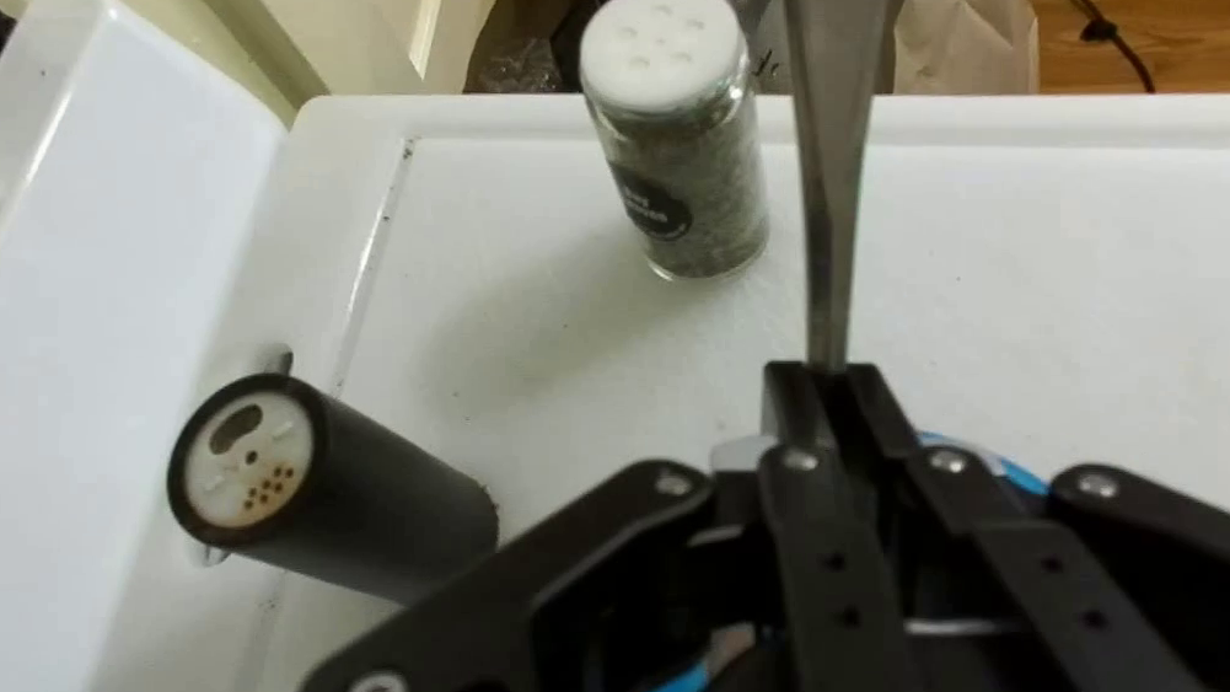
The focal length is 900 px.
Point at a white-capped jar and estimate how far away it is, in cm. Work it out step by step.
Position in the image: (709, 197)
Opposite edges: (599, 138), (756, 119)
Span in the image = √((756 − 599)² + (138 − 119)²) = 158 px
Physical span ≈ 4.2 cm
Depth = focal length × physical span ÷ span in the image = 900 × 4.2 ÷ 158 = 23.9 cm
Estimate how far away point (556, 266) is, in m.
0.302
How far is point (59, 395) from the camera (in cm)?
27.6
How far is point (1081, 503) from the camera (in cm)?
11.5
